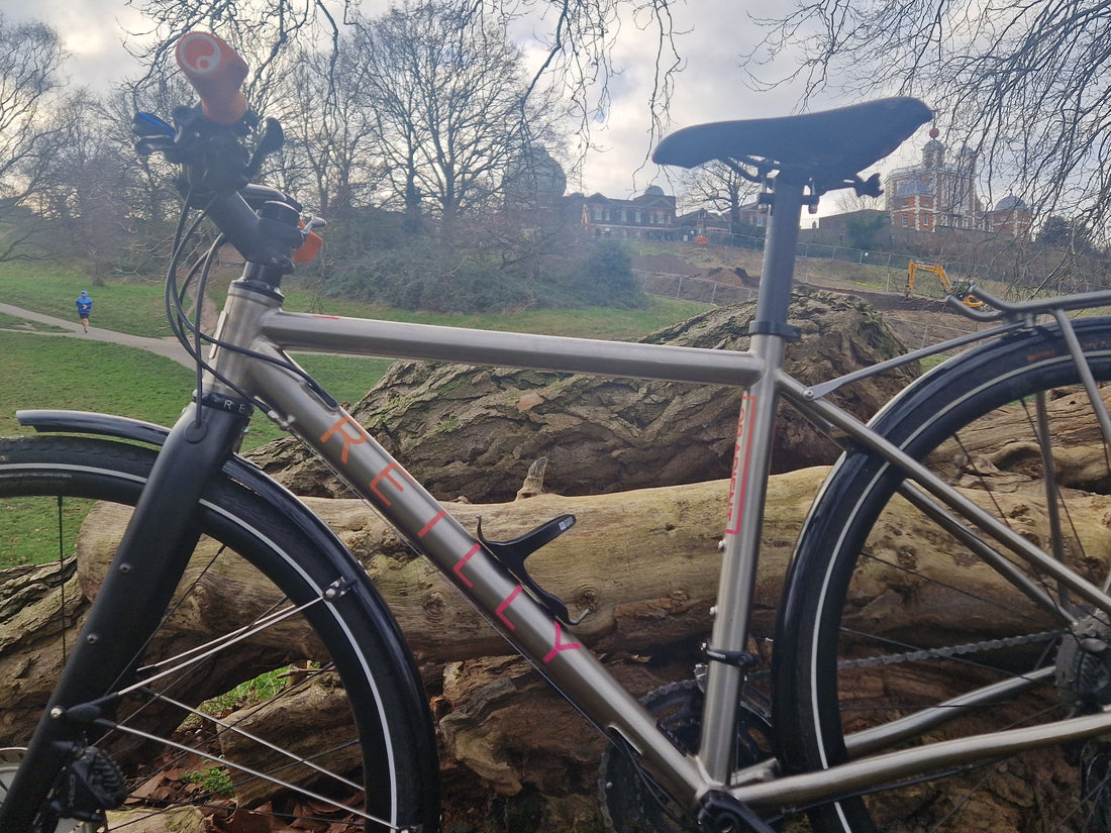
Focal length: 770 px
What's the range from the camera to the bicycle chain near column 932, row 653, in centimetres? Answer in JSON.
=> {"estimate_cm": 81.4}
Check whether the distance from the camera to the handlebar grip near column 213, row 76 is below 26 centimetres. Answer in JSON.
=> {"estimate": false}
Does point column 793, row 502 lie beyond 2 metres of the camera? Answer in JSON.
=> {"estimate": false}
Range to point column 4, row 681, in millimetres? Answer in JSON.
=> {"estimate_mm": 1038}
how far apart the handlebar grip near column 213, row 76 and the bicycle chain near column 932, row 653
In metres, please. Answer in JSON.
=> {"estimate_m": 0.874}
